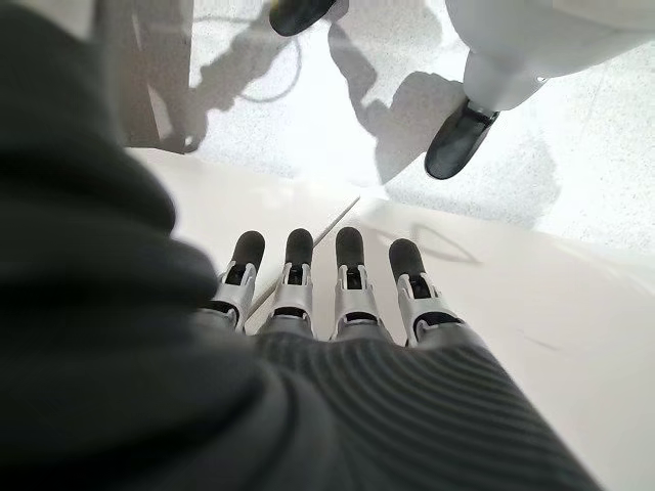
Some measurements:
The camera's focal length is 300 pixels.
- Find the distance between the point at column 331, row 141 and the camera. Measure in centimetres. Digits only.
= 52.1
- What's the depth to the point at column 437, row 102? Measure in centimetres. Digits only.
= 46.0
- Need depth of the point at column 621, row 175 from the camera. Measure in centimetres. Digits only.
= 43.4
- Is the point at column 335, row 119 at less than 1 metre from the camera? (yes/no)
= Yes
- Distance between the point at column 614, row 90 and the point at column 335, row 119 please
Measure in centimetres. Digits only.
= 39.9
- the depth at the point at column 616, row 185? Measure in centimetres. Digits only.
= 43.9
